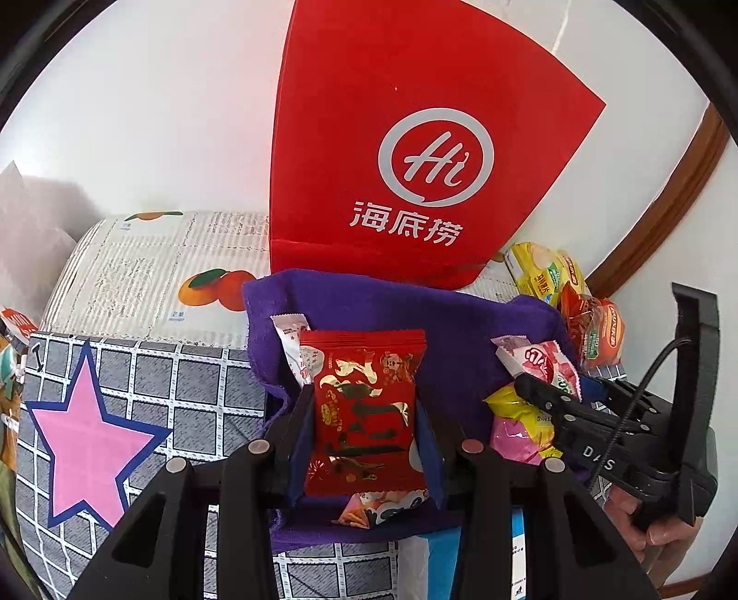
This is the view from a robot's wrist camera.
> Please tell me the depth of the spot at <586, 330> as seen from the camera. (in cm) Leave out the unit.
28.9
> Please tell me the depth of the spot at <477, 429> as seen from the camera. (in cm) Leave out the unit.
23.2
> Please tell me the depth of the spot at <435, 151> as seen from the camera. (in cm) Leave out the unit.
16.2
